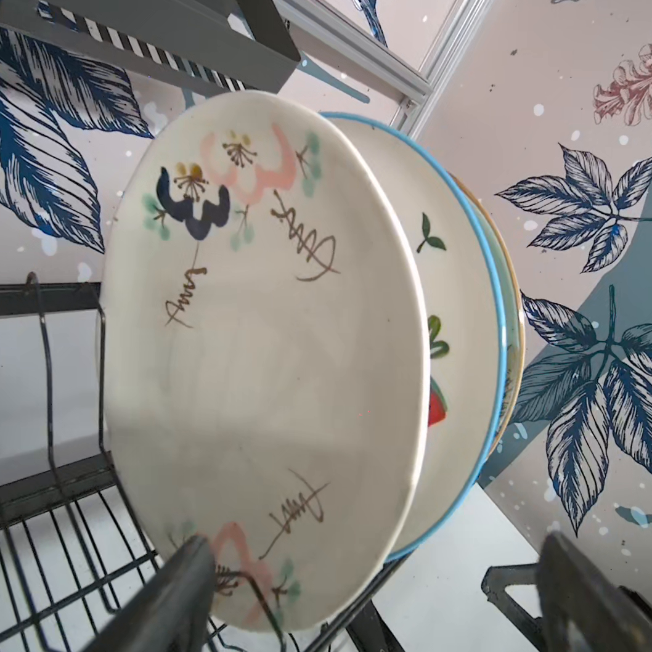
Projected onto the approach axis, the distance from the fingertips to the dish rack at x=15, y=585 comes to 12.8 centimeters.
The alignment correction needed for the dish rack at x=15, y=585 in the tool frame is 25.6 centimeters to the left and 21.1 centimeters down.
